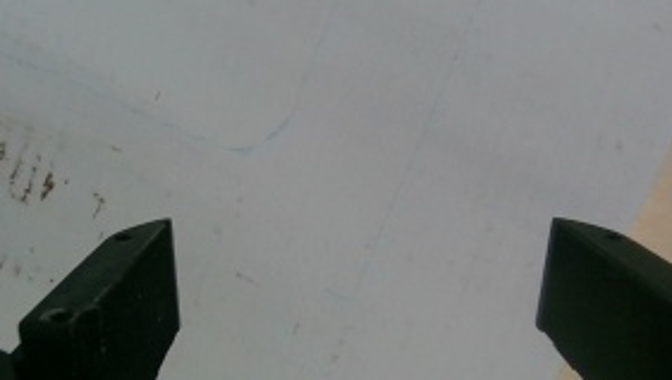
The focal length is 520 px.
Is the surface at [556, 304] at a shallower depth than the smudges at [1, 161]?
=> yes
Checking: how far is the surface at [163, 89] from my camera right now? Report lengths in inches.
=> 11.7 inches
Distance of the surface at [75, 139] from the lens? Report lengths in inches.
=> 11.7 inches
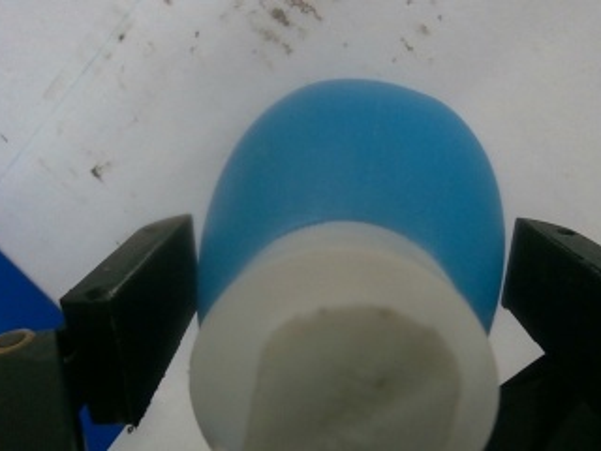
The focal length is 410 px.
Is the surface at [545, 59] at a shallower depth than the surface at [46, 314]?
=> yes
Checking: how far is the surface at [598, 113] from my camera right now? Report lengths in inches.
=> 7.9 inches
Distance of the surface at [32, 130] from the lens? Report lengths in inches.
=> 9.3 inches
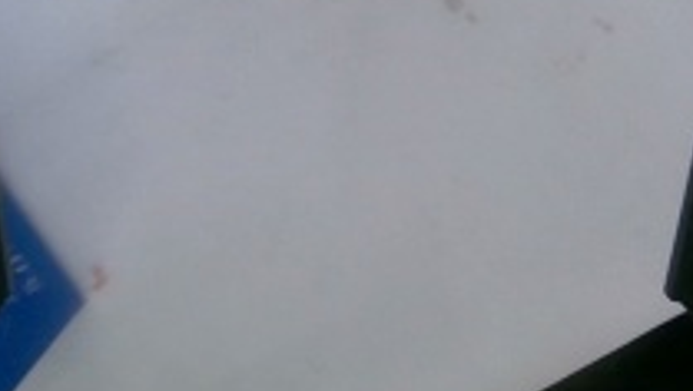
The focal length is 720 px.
Checking: how far is the surface at [399, 263] from my camera right now? Report lengths in inches.
=> 12.2 inches
Distance of the surface at [290, 309] from the lens? Report lengths in inches.
=> 12.4 inches
